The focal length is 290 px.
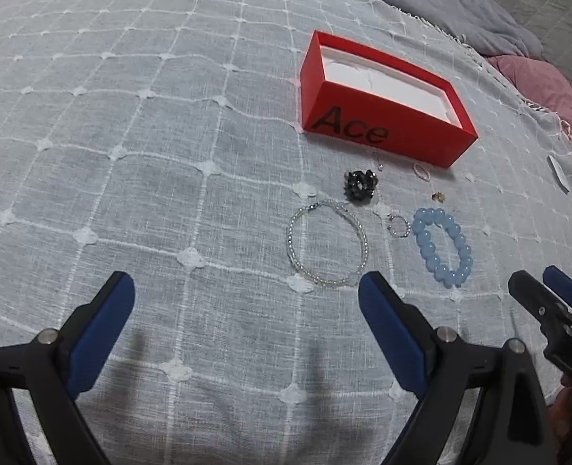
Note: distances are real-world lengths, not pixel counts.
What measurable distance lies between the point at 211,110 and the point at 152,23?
0.651ft

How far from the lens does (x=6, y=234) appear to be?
5.14 inches

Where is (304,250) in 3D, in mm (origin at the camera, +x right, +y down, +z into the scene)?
(12, 12, 192)

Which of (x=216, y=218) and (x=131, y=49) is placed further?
(x=131, y=49)

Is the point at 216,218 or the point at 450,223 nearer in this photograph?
the point at 216,218

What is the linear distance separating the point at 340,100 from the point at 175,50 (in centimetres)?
18.9

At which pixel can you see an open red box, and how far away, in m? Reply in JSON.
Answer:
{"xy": [380, 124], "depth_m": 0.236}

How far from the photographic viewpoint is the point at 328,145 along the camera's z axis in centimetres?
24.6

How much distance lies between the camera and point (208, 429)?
12.8 cm

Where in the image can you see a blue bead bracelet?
(426, 251)

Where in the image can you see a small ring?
(397, 225)

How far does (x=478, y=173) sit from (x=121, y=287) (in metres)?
0.381

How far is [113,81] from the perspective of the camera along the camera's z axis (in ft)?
0.695

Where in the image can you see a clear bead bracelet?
[290, 238]

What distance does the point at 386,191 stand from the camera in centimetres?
24.0

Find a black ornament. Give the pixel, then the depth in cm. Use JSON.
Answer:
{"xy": [360, 183], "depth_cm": 22.4}

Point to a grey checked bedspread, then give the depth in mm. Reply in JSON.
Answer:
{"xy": [114, 133], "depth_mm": 188}

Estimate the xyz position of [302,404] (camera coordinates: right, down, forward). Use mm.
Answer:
(13, 100, 148)

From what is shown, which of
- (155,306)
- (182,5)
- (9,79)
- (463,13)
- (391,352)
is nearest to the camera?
(391,352)

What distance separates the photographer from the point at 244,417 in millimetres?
136

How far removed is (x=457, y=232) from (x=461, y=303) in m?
0.069

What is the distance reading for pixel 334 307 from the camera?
0.181m

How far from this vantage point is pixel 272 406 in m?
0.143
